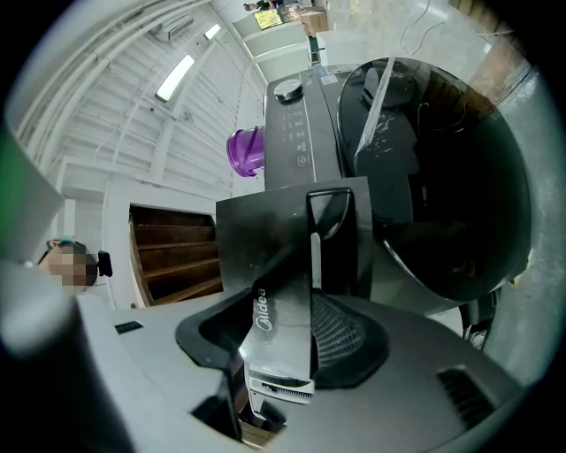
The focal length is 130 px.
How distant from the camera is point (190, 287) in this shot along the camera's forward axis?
118.6cm

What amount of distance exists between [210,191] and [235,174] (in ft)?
2.600

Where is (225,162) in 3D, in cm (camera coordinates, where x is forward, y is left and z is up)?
(241.8, 119.9, 128.0)

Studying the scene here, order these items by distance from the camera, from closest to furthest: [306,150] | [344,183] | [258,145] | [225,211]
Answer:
[344,183] < [225,211] < [306,150] < [258,145]

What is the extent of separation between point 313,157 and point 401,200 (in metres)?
0.148

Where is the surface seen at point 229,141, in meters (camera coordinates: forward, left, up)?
(0.367, 0.176, 0.270)

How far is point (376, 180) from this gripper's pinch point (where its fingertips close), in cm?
16.7

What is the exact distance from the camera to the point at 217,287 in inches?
54.19

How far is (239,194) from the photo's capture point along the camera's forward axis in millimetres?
2806

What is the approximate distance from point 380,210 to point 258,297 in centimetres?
16.5

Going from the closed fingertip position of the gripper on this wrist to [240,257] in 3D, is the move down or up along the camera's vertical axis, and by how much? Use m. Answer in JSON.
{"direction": "up", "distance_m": 0.028}

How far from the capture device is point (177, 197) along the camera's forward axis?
136.0cm

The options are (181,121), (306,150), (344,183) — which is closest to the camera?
(344,183)

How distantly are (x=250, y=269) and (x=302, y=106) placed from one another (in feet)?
1.008

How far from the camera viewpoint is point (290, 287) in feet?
0.298

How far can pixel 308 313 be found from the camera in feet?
0.285

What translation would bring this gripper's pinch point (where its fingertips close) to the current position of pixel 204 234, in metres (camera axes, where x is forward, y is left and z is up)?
(1.676, 1.158, -0.077)

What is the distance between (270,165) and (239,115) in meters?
3.633

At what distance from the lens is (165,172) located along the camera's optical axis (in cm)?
135.5

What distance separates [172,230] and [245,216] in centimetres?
177.1

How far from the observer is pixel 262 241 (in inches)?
3.78

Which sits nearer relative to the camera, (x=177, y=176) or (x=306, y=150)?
(x=306, y=150)

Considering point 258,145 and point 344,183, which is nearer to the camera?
point 344,183

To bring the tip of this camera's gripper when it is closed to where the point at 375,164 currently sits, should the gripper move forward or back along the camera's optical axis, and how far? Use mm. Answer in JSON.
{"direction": "forward", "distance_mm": 35}

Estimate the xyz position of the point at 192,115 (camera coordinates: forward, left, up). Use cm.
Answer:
(134.6, 130.6, 156.4)

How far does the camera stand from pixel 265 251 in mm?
96

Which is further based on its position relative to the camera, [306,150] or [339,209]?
[306,150]
